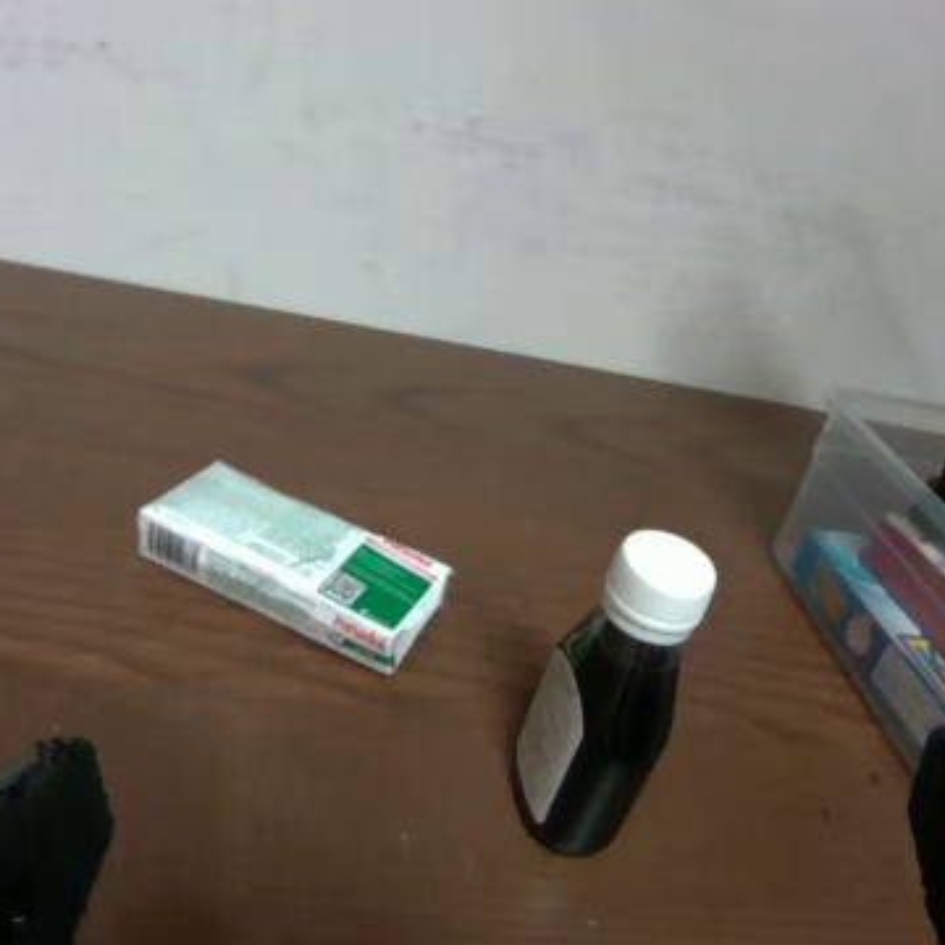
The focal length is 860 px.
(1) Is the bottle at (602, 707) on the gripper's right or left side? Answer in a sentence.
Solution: Relative to my fingers, the bottle at (602, 707) is on my right.
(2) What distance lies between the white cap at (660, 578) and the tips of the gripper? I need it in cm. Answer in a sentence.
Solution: The white cap at (660, 578) sits 15.6 cm from the gripper's fingertips.
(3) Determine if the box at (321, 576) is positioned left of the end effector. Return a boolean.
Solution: true
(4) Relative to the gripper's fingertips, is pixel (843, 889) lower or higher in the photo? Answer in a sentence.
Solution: Pixel (843, 889) is lower in the photo.
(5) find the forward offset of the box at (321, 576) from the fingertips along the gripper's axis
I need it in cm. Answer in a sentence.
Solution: The approach depth from the fingertips to the box at (321, 576) is about 21.1 cm.
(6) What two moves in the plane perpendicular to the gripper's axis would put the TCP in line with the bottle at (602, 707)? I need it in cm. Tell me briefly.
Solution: Shift 3.5 cm right and 10.5 cm down.
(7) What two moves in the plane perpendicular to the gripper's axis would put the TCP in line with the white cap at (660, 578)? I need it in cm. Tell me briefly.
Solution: Move the gripper 4.9 cm right and 6.2 cm down.
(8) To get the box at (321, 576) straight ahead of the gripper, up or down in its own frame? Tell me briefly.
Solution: The gripper should go down.
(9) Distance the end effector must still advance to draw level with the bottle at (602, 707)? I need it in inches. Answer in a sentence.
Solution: The bottle at (602, 707) lies ahead of the gripper tips, along the gripper axis, by 5.1 in.
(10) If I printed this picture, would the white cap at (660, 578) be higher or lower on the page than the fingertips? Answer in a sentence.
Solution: The white cap at (660, 578) is higher in the picture.
